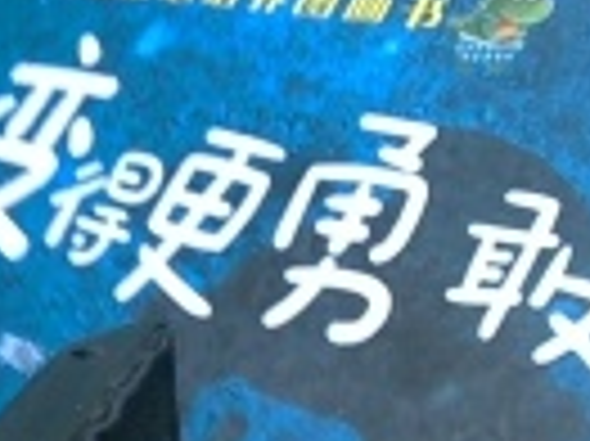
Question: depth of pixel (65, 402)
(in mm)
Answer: It's about 81mm away.

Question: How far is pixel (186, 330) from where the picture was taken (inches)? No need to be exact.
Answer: 5in or so.

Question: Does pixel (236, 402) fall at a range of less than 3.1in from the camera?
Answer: no

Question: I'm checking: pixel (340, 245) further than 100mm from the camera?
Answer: yes

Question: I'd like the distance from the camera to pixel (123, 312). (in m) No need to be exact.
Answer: Somewhere near 0.13m.

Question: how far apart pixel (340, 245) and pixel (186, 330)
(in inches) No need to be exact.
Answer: roughly 1in

